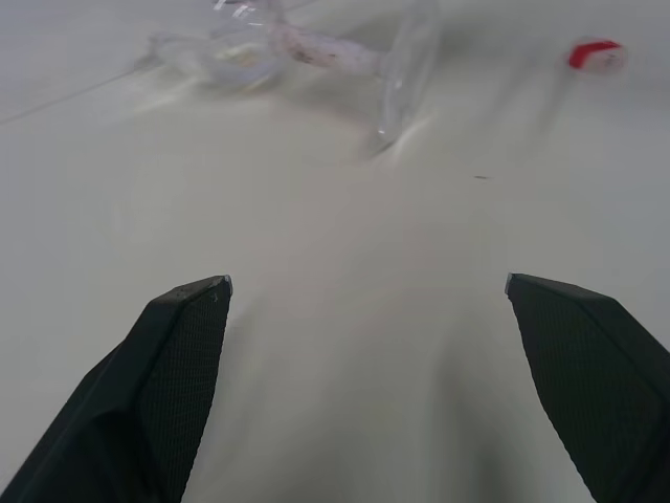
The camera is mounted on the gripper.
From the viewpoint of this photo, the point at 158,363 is 2.5 in away.
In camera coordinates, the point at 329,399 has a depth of 4.9 in.
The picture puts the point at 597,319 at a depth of 2.8 in.
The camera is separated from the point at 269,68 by 10.7 in.
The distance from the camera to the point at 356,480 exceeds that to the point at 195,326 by 1.1 in.
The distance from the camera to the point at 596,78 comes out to 11.4 in.
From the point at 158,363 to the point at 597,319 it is 2.9 in.
